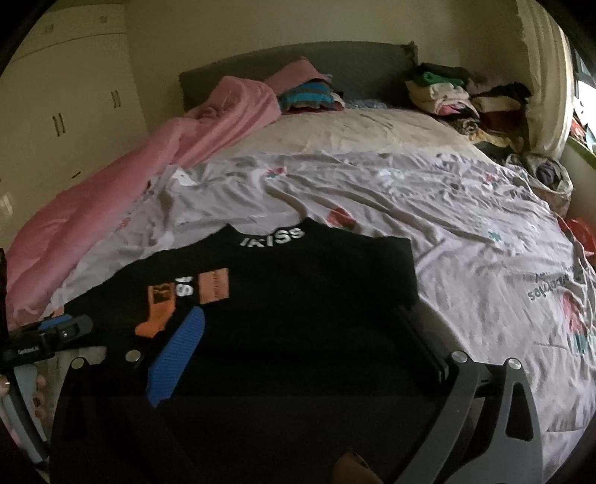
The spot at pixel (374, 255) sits 11 in from the camera.
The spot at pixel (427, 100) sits 46 in from the camera.
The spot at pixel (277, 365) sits 8 in from the camera.
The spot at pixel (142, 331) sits 8 in from the camera.
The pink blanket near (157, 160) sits 25 in from the camera.
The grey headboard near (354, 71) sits 55 in from the camera.
